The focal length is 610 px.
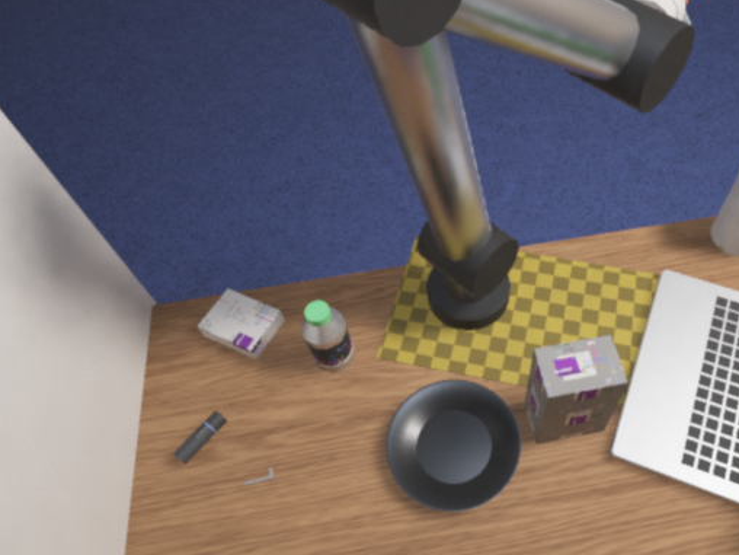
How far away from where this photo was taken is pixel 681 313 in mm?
813

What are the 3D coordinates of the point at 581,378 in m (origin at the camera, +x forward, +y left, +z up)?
(0.640, -0.230, -0.110)

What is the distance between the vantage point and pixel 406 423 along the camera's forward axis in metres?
0.788

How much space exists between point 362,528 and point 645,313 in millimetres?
481

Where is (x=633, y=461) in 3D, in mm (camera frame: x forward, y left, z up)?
(712, -323, -226)

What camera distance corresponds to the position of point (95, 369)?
777 millimetres

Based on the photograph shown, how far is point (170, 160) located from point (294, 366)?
1614mm

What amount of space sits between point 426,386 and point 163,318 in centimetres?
40.7

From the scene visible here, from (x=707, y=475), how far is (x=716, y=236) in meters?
0.375

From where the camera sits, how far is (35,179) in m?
0.727

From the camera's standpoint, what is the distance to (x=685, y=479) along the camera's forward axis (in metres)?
0.689

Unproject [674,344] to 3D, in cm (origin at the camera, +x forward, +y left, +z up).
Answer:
(78.9, -41.7, -9.2)

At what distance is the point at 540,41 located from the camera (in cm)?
50.5

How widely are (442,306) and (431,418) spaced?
155 millimetres

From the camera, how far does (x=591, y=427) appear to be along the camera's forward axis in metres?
0.730

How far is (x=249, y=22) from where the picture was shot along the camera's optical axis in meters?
2.719

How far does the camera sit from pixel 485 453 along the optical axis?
757 mm
